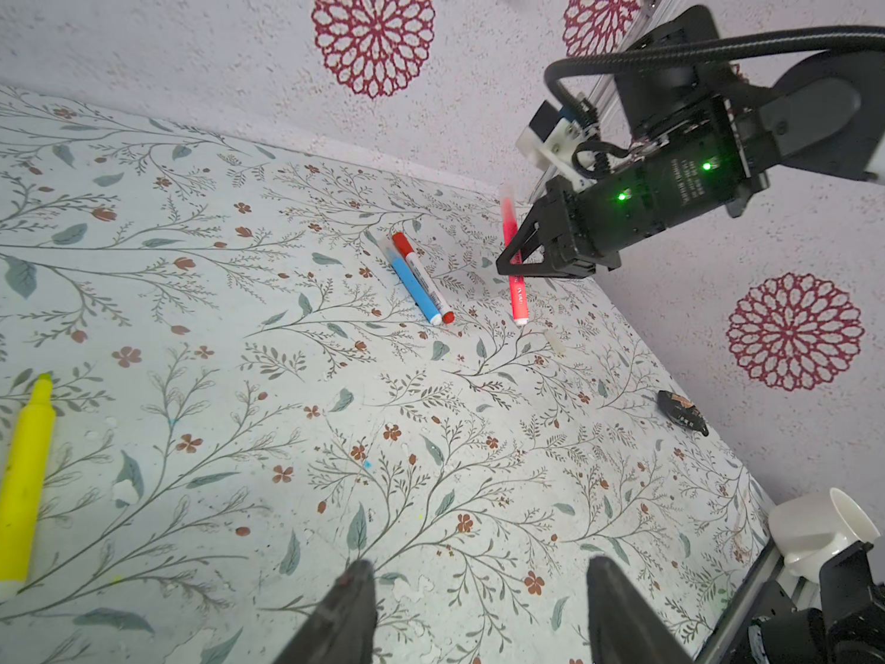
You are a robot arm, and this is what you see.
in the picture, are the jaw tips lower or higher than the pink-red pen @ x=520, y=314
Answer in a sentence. In the picture, the jaw tips appear lower than the pink-red pen @ x=520, y=314.
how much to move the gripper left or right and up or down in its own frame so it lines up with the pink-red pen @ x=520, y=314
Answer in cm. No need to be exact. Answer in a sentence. It's 4cm to the right and 6cm down in the gripper's frame.
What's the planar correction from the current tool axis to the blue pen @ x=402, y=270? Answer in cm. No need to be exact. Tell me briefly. Move the gripper 10cm to the left and 5cm down.
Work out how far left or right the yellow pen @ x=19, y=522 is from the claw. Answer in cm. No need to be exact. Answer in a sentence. Taken left-right from the claw, the yellow pen @ x=19, y=522 is located 23cm to the left.
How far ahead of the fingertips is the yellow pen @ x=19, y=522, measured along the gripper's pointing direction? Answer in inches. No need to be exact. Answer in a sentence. Along the gripper's pointing direction, the yellow pen @ x=19, y=522 lies ahead of the fingertips by 3in.
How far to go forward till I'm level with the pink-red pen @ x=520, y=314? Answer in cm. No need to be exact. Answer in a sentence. The approach depth from the fingertips to the pink-red pen @ x=520, y=314 is about 32cm.
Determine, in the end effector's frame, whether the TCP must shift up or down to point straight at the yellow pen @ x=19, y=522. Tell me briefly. It's down.
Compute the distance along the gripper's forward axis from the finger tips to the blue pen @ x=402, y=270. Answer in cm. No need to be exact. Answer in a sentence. Along the tool axis, the blue pen @ x=402, y=270 sits beyond the tool tip by 42cm.
